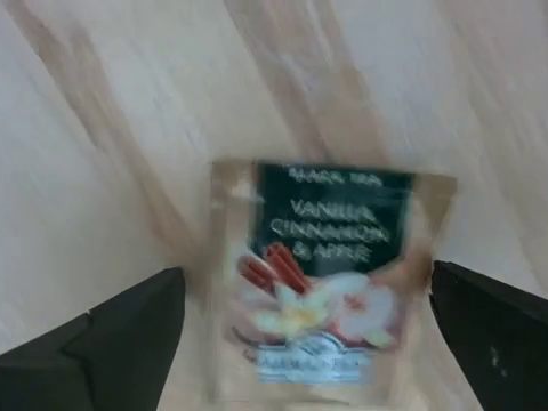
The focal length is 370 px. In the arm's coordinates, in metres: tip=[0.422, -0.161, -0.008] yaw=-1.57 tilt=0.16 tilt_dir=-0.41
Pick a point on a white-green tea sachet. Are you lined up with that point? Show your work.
White-green tea sachet: at (324, 274)
Where the gripper would land: (304, 273)
Offset right in the image ≈ 0.004 m
Offset up in the image ≈ 0.003 m
Image right, in the arm's axes = (cos(yaw), sin(yaw)) = (cos(-1.57), sin(-1.57)) = (0.001, -1.000)
Image up, in the arm's axes = (-sin(yaw), cos(yaw)) = (1.000, 0.001)
Move = offset right × image right + offset up × image up = 0.004 × (0.001, -1.000) + 0.003 × (1.000, 0.001) = (0.003, -0.004) m
New position = tip + move = (0.422, -0.161) + (0.003, -0.004) = (0.425, -0.165) m
Distance to move = √(0.003² + (-0.004)²) = 0.005 m
Lined up (within 0.02 m)? 0.005 < 0.02, so yes
